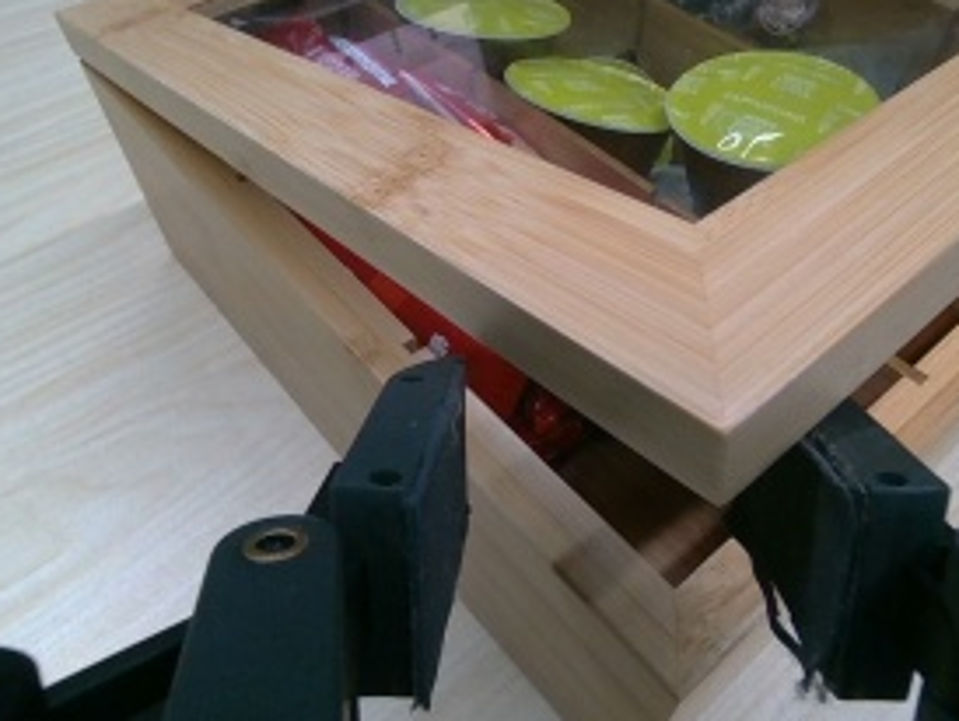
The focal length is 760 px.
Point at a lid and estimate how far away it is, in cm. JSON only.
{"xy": [474, 8], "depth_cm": 22.7}
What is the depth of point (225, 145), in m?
0.15
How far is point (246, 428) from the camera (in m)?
0.23
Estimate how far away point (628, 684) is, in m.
0.13
